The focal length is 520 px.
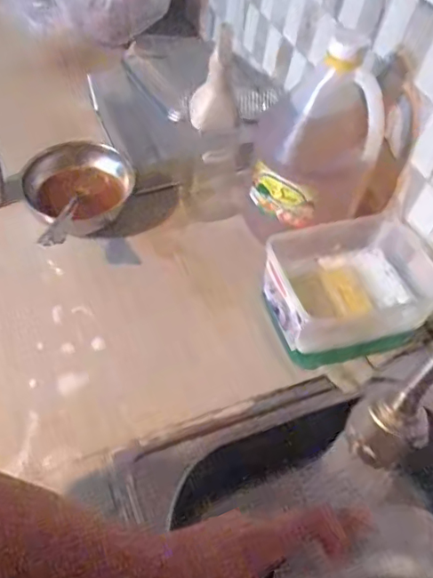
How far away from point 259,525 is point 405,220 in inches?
15.44

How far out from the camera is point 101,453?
1.763 feet

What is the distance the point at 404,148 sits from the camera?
0.61m

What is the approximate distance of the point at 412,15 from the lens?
0.54m

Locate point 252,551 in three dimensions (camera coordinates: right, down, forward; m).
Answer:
(0.025, 0.198, 0.421)

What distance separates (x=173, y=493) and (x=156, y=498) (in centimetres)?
1.8

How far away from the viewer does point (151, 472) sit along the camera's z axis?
0.54 meters

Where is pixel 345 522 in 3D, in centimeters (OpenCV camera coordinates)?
(9.9, 18.2, 44.3)

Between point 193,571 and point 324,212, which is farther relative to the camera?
point 324,212

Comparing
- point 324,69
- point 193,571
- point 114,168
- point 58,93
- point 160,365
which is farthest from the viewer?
point 58,93

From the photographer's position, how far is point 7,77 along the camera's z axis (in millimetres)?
937

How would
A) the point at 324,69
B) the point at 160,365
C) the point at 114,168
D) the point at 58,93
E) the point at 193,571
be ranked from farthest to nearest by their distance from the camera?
the point at 58,93
the point at 114,168
the point at 160,365
the point at 324,69
the point at 193,571

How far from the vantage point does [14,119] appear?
99.6 cm

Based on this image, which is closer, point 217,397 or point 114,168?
point 217,397

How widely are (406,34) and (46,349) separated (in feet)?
1.73

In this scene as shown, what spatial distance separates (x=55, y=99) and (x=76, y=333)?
1.840ft

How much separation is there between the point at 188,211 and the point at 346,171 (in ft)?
0.74

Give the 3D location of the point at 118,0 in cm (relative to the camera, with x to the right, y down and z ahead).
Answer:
(-17.2, -50.6, 86.4)

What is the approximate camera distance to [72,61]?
947 mm

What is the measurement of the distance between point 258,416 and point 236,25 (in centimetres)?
64.7

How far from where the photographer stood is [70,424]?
21.69 inches

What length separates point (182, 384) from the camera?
0.60 meters

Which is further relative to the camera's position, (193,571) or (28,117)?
(28,117)
